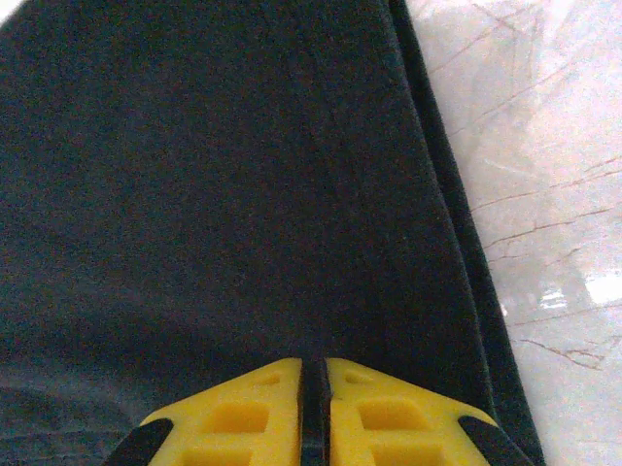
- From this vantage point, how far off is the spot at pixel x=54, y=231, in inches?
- 4.9 in.
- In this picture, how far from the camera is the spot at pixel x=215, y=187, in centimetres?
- 10.0 cm.
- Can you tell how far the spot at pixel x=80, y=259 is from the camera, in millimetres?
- 123 mm.
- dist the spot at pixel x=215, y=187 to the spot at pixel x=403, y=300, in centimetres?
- 5.6 cm.
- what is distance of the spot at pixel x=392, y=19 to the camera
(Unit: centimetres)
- 7.7 cm.
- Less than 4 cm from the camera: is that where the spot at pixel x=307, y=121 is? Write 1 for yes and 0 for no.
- 0
